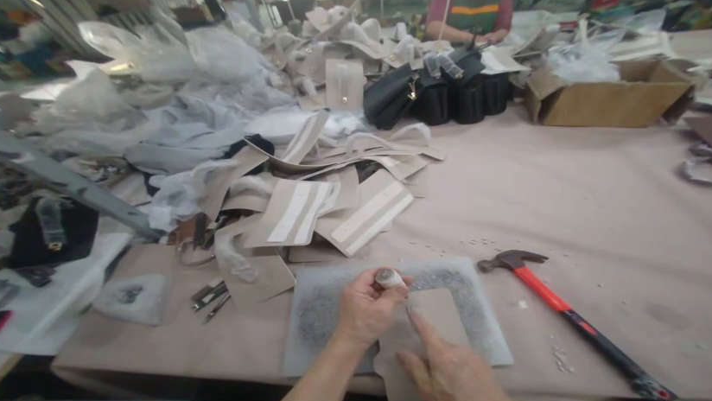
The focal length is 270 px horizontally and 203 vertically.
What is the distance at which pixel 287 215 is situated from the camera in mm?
516

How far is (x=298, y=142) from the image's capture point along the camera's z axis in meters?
0.765

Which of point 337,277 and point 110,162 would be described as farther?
point 110,162

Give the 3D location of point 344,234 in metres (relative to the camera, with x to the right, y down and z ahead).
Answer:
(-0.020, 0.086, 0.499)

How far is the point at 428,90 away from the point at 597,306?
0.782 metres

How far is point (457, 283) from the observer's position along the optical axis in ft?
1.347

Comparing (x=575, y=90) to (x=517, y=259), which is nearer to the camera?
(x=517, y=259)

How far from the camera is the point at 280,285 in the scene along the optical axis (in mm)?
447

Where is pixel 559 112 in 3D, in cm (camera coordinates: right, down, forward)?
(55.2, -31.1, 75.9)

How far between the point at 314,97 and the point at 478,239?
79.1cm

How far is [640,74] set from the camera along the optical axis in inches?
32.66

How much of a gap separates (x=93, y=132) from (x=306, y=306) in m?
0.958

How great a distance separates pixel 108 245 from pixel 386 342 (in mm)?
597

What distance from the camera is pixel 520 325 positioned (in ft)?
1.202

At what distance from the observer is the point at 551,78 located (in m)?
0.740

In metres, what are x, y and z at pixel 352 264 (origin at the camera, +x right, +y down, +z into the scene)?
(-0.006, 0.155, 0.482)

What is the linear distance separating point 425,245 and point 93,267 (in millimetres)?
629

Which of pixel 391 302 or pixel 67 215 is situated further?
pixel 67 215

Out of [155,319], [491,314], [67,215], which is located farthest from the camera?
[67,215]

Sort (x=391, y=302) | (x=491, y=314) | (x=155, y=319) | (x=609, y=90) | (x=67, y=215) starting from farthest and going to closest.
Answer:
1. (x=609, y=90)
2. (x=67, y=215)
3. (x=155, y=319)
4. (x=491, y=314)
5. (x=391, y=302)

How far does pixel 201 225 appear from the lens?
62.1 centimetres

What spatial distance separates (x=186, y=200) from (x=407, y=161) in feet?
1.711

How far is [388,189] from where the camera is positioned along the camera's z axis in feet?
1.855
